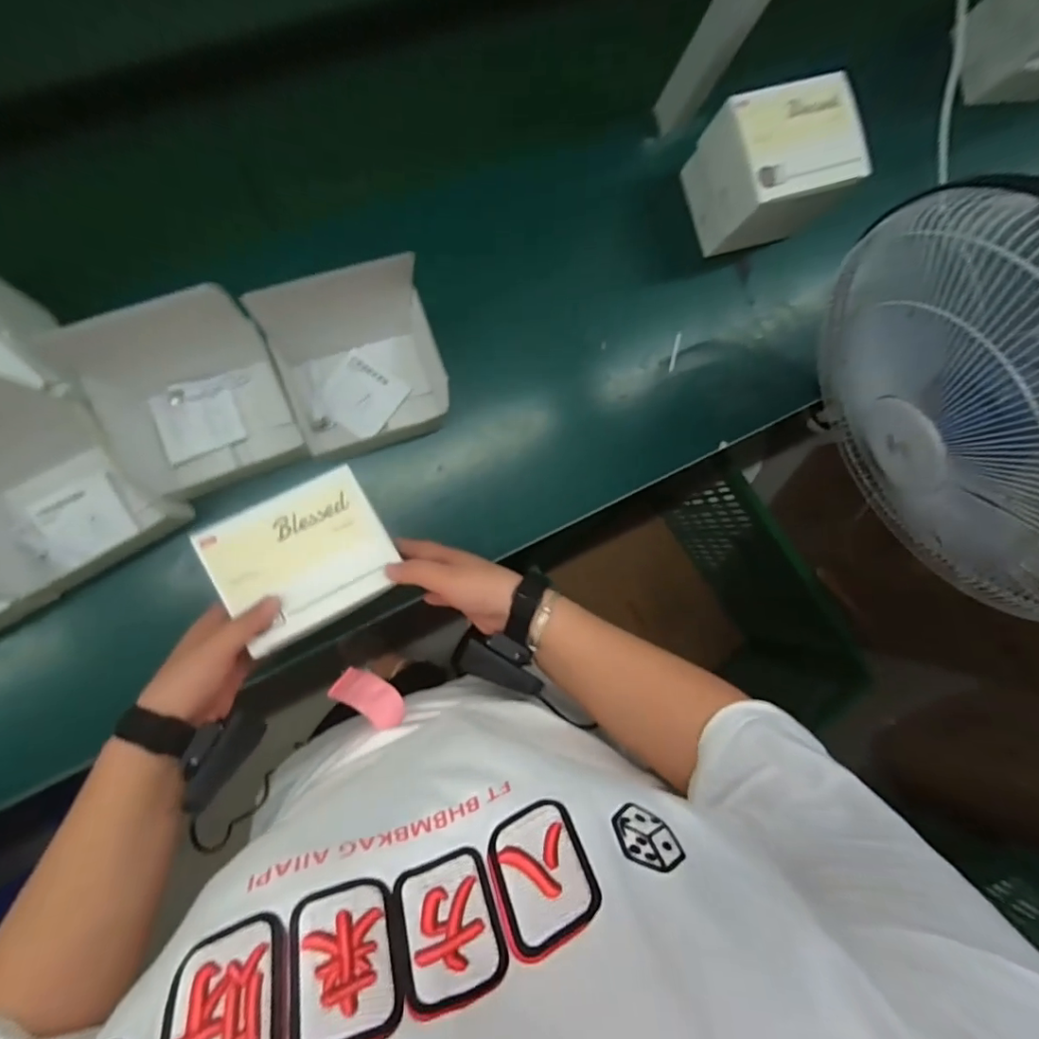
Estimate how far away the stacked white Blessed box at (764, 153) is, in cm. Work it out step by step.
Edge pixels: (681, 186), (866, 140)
Actual span ≈ 22.8 cm
Span in the image = sqrt((866 - 681)^2 + (186 - 140)^2) = 191 px
Focal length ≈ 530 px
Depth = focal length * actual span / span in the image = 530 * 22.8 / 191 = 63.3 cm
